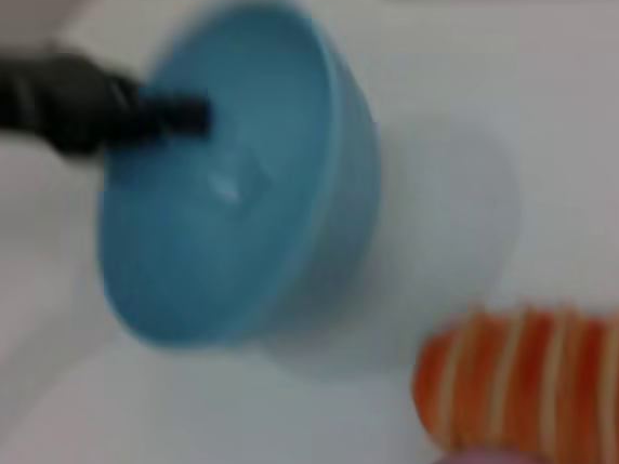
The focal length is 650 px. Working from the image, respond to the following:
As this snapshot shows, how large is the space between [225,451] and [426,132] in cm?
19.4

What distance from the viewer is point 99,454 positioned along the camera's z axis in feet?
1.16

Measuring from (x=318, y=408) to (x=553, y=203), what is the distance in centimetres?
14.2

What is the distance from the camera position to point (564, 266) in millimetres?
278

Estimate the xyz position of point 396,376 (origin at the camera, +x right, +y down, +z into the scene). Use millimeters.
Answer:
(39, 65, 292)

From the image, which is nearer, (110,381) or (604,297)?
(604,297)

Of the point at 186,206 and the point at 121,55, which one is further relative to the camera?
the point at 121,55

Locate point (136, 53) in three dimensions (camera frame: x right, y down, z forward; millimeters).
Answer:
(-145, -150, 561)

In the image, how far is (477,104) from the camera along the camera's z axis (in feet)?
1.14

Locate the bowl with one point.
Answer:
(236, 223)

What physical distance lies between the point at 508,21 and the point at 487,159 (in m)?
0.10

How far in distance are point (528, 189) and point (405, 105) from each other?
0.325ft

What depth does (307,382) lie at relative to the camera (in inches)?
12.26

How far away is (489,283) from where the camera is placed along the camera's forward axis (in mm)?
291

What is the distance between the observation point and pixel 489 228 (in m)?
0.30

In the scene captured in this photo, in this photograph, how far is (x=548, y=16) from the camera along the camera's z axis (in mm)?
357

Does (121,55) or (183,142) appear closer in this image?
(183,142)

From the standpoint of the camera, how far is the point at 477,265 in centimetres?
29.8
